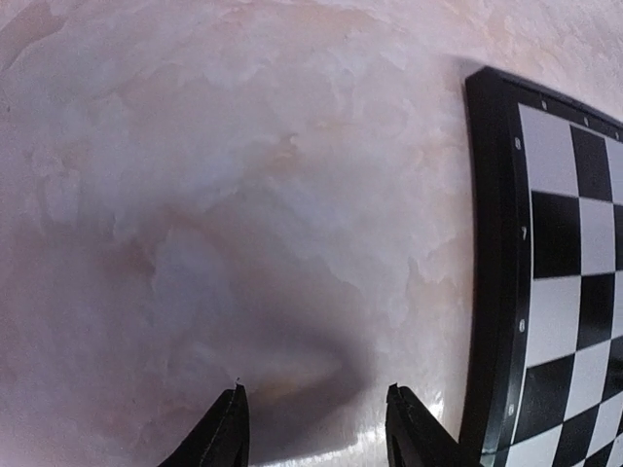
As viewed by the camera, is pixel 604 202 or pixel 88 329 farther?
pixel 604 202

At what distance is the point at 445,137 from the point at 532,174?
0.035 metres

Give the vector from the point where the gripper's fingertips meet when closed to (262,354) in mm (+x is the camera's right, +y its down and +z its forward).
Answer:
(-16, -14, 5)

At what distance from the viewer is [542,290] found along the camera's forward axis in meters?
0.103

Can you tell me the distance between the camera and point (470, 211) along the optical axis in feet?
0.382

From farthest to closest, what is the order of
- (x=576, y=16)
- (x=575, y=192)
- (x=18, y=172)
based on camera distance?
1. (x=576, y=16)
2. (x=575, y=192)
3. (x=18, y=172)

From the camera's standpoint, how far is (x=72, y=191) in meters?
0.090

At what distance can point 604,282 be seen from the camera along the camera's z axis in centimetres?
11.2

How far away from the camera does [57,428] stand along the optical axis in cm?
8.3

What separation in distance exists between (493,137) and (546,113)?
1.37 inches

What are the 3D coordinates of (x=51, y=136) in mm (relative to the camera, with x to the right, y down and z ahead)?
(-88, -33, 89)

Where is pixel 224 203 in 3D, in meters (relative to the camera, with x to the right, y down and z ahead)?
(-0.026, -0.009, 0.100)

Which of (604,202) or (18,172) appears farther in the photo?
(604,202)

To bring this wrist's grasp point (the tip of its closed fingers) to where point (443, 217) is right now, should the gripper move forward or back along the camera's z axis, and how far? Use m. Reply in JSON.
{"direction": "forward", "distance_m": 0.020}

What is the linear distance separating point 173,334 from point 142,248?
0.089 ft

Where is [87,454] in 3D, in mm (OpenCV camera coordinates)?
(-79, 77, 84)

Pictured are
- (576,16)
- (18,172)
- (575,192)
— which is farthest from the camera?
(576,16)

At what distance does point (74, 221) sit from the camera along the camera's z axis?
0.090 metres

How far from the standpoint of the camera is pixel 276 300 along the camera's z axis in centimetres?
10.1

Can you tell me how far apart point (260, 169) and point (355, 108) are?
3.9 centimetres

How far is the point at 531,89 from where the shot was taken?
10.8 centimetres

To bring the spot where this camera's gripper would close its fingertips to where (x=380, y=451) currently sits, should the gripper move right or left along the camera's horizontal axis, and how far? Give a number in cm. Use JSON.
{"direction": "right", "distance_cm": 2.3}

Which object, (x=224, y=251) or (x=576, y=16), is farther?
(x=576, y=16)

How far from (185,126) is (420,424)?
0.347ft

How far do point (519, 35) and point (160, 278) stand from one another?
0.626 feet

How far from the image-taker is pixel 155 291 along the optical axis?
0.310ft

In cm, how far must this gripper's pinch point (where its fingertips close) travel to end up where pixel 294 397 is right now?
0.9
